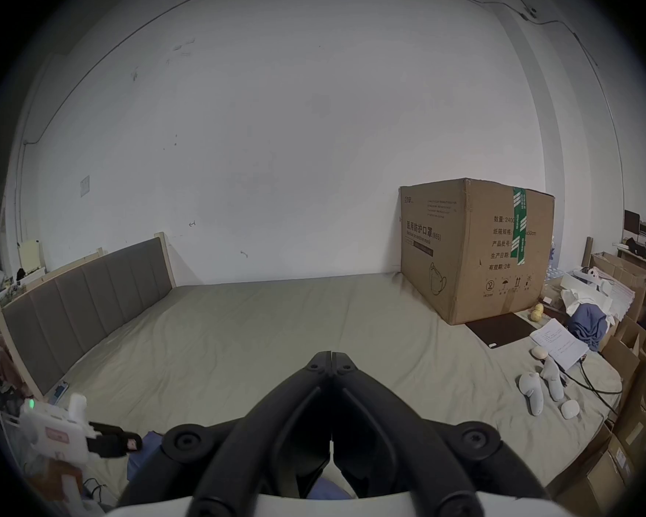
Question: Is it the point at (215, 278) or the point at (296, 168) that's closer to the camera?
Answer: the point at (296, 168)

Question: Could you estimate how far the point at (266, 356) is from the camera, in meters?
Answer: ~0.560 metres

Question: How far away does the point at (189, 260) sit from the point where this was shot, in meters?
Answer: ~1.210 metres

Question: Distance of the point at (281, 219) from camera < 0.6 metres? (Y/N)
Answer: N

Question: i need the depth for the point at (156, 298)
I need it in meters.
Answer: ~1.015 metres

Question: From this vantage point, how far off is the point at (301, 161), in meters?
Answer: ~1.064 metres

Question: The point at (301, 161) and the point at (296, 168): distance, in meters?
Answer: ~0.047 metres

